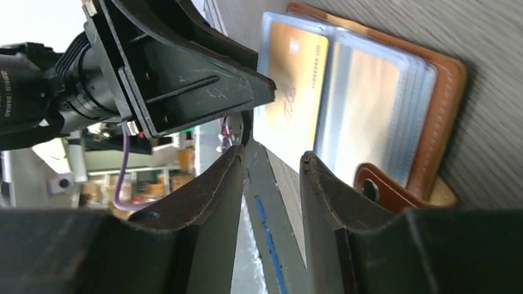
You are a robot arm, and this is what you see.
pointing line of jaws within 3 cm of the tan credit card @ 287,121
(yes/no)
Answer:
no
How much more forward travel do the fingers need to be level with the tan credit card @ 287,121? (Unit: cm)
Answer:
It's 5.3 cm.
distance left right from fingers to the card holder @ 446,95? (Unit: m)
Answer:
Just about 0.060 m right.
